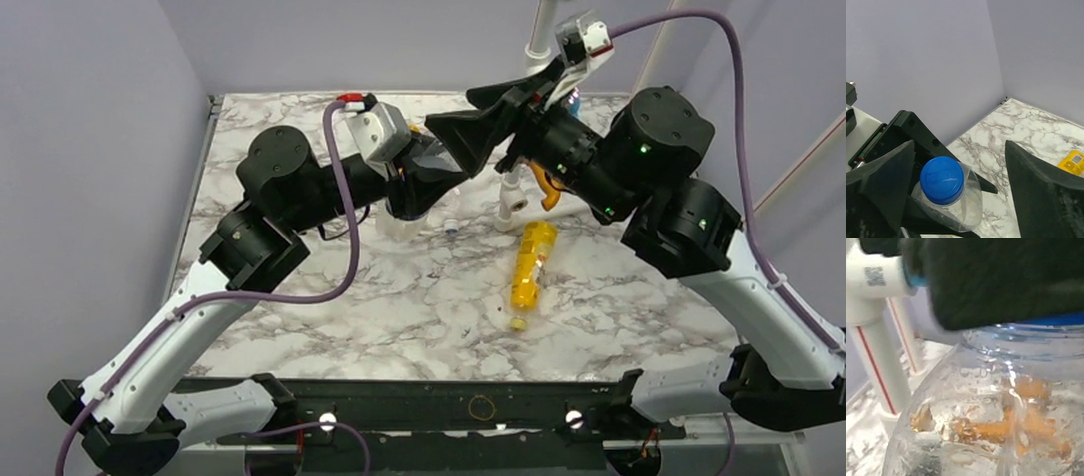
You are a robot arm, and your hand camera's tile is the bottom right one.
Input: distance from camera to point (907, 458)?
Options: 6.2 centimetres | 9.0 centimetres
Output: 9.0 centimetres
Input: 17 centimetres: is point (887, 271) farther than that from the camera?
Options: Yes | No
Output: Yes
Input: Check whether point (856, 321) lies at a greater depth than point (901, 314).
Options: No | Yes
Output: No
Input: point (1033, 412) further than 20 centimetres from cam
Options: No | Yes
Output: No
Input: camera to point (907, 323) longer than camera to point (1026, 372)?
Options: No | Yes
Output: Yes
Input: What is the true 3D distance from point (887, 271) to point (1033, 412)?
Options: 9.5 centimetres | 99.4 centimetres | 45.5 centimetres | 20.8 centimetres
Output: 20.8 centimetres
